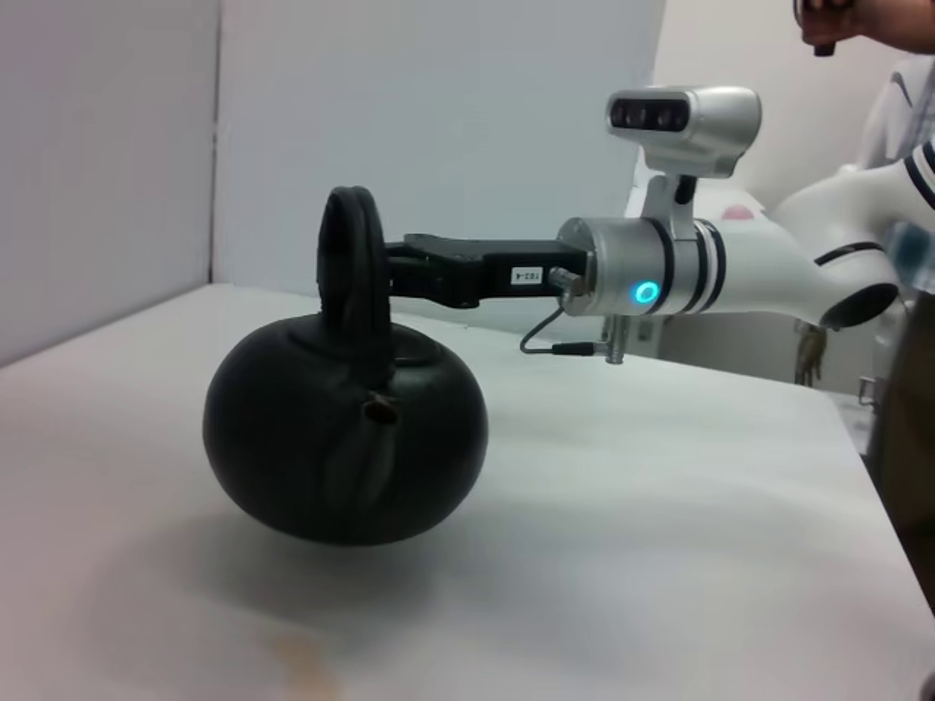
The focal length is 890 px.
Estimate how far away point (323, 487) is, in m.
0.354
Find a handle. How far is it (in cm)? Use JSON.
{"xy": [352, 249], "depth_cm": 36.1}
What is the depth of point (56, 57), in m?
0.620
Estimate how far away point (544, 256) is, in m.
0.463
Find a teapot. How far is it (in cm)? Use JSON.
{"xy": [344, 430], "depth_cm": 35.1}
